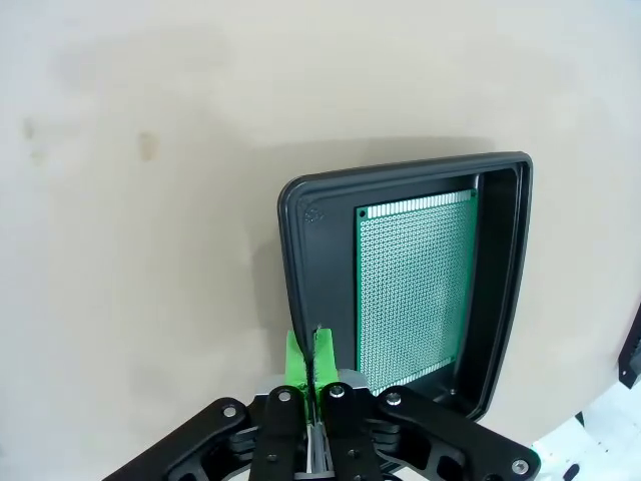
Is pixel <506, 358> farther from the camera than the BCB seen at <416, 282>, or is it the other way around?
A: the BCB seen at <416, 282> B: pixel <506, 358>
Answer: B
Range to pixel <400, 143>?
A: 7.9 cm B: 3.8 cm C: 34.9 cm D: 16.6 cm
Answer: D
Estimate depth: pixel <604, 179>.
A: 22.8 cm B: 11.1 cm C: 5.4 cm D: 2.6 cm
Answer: A
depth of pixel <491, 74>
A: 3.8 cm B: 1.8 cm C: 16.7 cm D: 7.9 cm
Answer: C
